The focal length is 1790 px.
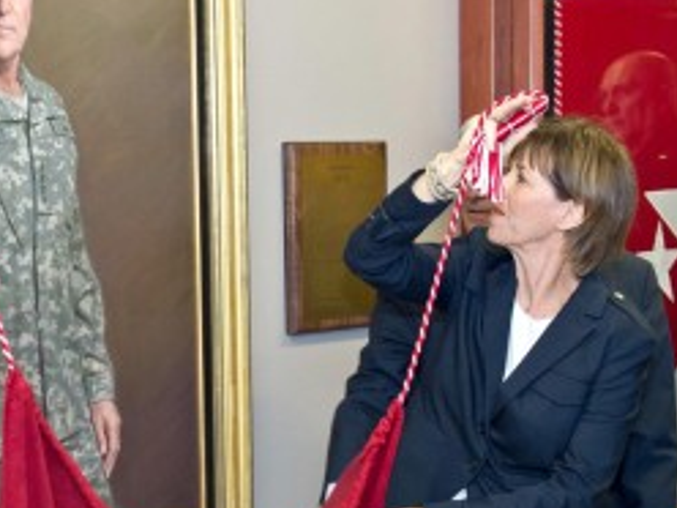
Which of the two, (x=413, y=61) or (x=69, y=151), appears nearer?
(x=69, y=151)

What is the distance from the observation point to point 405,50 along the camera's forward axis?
376cm

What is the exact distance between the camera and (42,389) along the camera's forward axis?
2971 millimetres

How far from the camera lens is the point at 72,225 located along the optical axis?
119 inches

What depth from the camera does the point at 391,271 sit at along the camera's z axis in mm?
3050

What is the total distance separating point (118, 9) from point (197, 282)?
52 centimetres

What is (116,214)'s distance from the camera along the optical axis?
3.10m

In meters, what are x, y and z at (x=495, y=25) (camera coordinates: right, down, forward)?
(0.33, -0.48, 3.89)

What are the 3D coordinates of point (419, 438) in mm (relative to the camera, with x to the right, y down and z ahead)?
(134, 309, 3010)

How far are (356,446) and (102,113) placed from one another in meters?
0.72

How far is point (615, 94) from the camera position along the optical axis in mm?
4264

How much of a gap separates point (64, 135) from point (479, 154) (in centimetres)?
70

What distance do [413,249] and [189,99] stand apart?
497 mm

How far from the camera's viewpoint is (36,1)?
297 cm

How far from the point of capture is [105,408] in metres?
3.09

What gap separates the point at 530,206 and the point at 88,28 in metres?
0.80

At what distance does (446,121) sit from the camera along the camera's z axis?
3.88 m

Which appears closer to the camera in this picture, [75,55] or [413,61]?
[75,55]

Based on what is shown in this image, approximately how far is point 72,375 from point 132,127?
450mm

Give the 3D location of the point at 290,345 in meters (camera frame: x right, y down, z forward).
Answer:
(-0.09, 0.18, 3.54)

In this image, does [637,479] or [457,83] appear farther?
[457,83]
